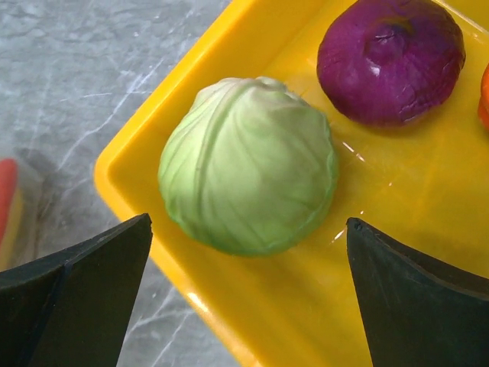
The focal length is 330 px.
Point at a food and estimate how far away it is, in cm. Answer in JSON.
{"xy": [249, 168], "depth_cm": 14.9}
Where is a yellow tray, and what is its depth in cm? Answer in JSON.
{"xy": [434, 183], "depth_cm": 20.5}
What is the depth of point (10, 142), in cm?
29.5
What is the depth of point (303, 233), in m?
0.171
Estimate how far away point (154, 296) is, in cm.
24.9
